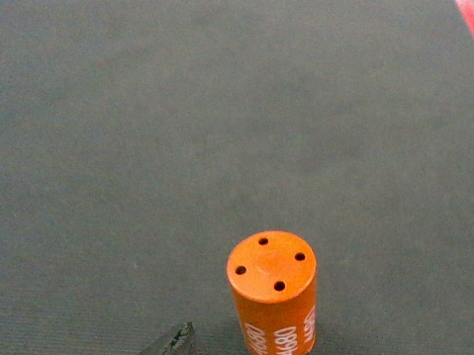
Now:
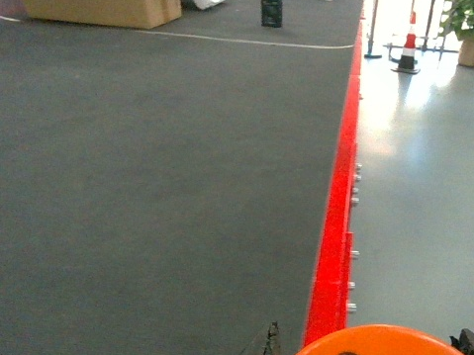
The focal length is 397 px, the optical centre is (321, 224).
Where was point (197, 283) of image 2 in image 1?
[454, 309]
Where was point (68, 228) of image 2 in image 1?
[212, 224]
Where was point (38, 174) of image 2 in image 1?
[122, 135]
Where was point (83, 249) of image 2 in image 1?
hidden
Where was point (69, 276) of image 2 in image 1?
hidden
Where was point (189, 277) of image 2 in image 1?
[437, 299]
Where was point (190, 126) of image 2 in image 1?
[288, 54]
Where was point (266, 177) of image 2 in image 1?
[436, 127]
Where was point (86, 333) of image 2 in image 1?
out of view
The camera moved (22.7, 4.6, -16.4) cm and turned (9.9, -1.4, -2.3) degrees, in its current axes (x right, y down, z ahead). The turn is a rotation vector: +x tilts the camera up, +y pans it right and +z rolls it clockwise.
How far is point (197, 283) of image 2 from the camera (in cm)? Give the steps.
Same point in image 1: (454, 309)
Lens distortion: small
With the camera's turn undone = (454, 309) rotated by (-9.9, 1.4, 2.3) degrees = (468, 391)
Parallax in x = 468 - 197 = 271 px
Pixels from centre = 468 - 321 = 147 px
Depth = (focal length * move right - pixels from centre * move ahead) / parallax = (397 * 22.7 - 147 * (-16.4)) / 271 = (9011.9 - (-2410.8)) / 271 = 11422.7 / 271 = 42.2 cm
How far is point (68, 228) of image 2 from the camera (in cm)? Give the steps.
Same point in image 1: (212, 224)
Lens distortion: small
With the camera's turn undone = (212, 224) rotated by (-9.9, 1.4, 2.3) degrees = (220, 289)
Parallax in x = 220 - 68 = 152 px
Pixels from centre = 220 - 321 = -101 px
Depth = (focal length * move right - pixels from centre * move ahead) / parallax = (397 * 22.7 - (-101) * (-16.4)) / 152 = (9011.9 - 1656.4) / 152 = 7355.5 / 152 = 48.4 cm
